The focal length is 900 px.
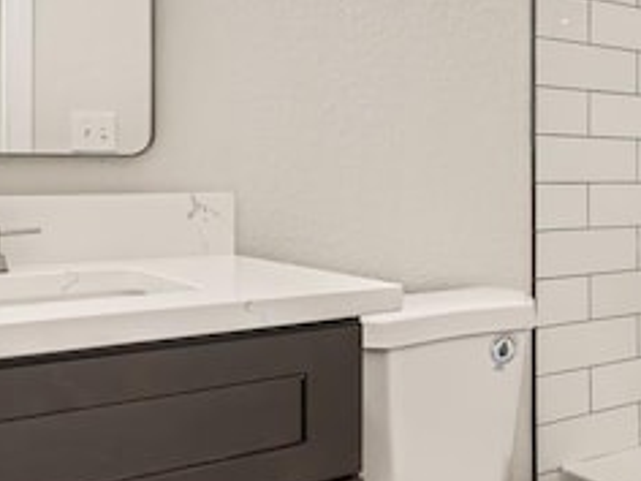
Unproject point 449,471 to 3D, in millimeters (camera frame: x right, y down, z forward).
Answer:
(216, 381, 1499)

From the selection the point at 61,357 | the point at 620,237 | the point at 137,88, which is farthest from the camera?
the point at 620,237

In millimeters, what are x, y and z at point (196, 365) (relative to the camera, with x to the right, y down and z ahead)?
(-127, 136, 1058)

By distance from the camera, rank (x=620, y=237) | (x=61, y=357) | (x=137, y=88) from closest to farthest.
(x=61, y=357) → (x=137, y=88) → (x=620, y=237)

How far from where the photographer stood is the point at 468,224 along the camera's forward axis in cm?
187

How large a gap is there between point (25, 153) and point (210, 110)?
0.96 ft

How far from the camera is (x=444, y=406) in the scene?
4.86 ft

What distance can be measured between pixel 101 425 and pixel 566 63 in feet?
4.40

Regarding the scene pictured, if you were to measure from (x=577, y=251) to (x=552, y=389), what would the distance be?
32 cm

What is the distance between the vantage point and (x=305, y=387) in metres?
1.13

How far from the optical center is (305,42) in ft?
5.55

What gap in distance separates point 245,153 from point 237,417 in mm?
667

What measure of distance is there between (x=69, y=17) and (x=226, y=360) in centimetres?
70

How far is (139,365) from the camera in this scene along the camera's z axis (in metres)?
1.03

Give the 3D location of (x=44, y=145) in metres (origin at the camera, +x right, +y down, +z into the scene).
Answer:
(-0.40, -0.15, 1.50)

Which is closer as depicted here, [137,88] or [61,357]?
[61,357]

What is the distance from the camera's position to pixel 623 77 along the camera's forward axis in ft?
6.62

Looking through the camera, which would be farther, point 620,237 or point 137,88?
point 620,237

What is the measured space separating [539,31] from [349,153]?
541 millimetres

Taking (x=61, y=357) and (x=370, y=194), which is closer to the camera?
(x=61, y=357)

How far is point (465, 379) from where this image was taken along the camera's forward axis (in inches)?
59.0

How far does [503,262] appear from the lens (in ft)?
6.28

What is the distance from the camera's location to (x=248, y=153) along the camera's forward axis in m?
1.65
